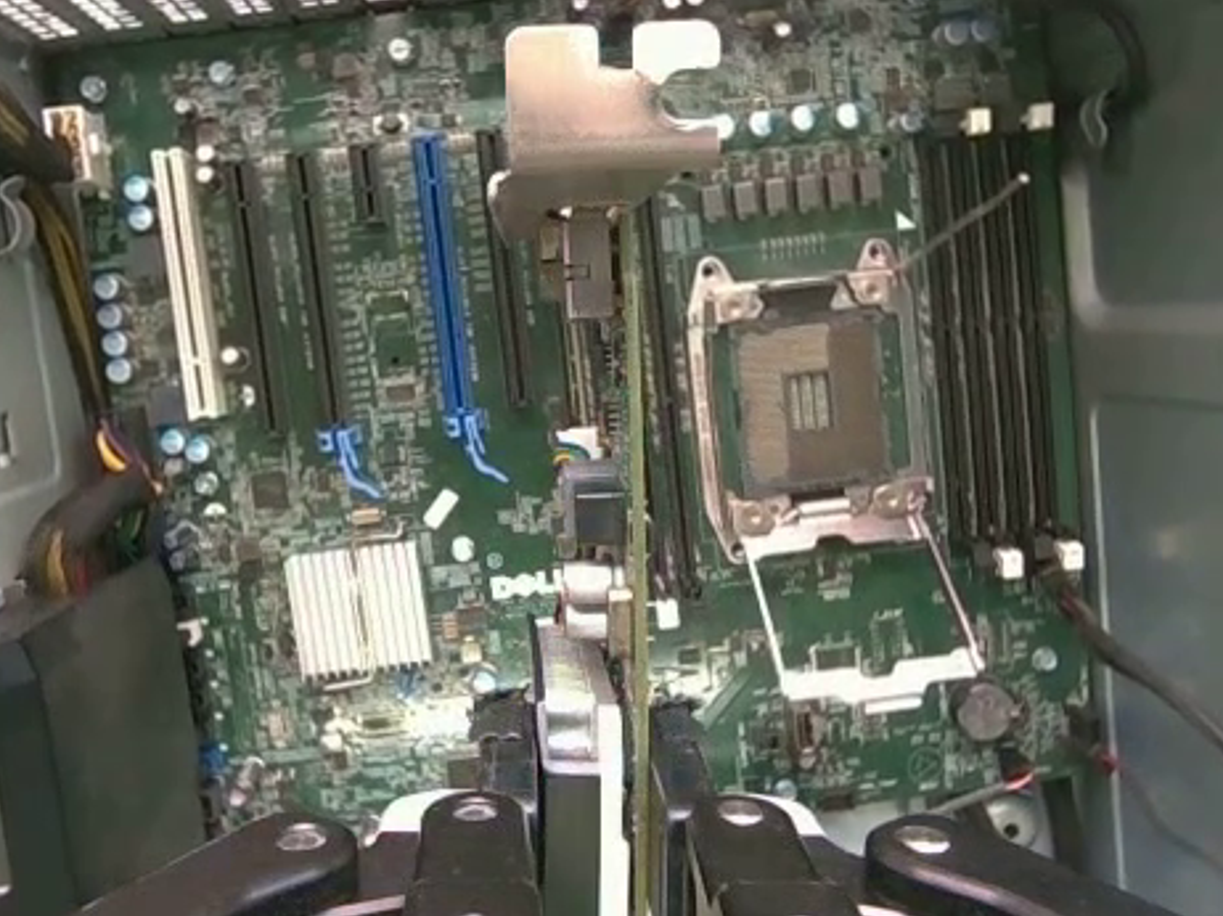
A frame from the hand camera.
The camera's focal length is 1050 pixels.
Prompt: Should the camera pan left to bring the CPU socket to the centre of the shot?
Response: no

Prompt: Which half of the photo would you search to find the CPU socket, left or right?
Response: right

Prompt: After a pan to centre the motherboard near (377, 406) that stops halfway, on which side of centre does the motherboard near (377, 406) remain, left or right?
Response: left

